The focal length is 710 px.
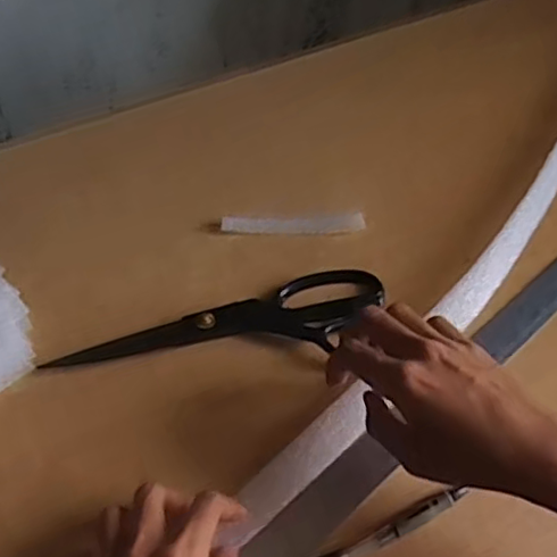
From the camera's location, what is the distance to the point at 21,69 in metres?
1.264

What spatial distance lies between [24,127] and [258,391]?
1.038 meters

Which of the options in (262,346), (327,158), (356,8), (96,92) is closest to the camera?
(262,346)

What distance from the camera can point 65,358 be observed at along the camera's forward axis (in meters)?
0.506

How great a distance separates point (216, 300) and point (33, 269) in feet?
0.467

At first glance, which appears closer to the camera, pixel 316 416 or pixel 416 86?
pixel 316 416

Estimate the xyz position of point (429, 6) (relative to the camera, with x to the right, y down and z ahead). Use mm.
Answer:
(322, -583, 1523)

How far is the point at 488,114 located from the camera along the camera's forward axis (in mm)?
640

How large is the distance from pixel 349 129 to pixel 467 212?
0.130 meters

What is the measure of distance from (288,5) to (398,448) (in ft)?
3.974

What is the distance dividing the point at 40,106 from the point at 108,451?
1031 mm

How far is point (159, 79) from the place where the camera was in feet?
4.583

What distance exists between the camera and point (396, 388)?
15.25 inches

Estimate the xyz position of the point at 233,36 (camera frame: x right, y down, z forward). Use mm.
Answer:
(-89, -481, 1422)

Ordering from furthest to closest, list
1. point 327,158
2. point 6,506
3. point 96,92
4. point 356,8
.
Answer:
point 356,8 > point 96,92 > point 327,158 > point 6,506

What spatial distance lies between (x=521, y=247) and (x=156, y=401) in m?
0.299

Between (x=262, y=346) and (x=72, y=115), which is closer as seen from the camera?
(x=262, y=346)

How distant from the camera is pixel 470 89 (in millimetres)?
662

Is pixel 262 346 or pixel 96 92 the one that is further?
pixel 96 92

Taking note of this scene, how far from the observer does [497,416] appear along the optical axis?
1.220 feet

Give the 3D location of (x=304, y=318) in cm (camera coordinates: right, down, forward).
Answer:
(1.8, 2.9, 51.2)

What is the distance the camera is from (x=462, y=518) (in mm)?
430

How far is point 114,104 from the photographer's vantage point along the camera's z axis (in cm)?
137.8
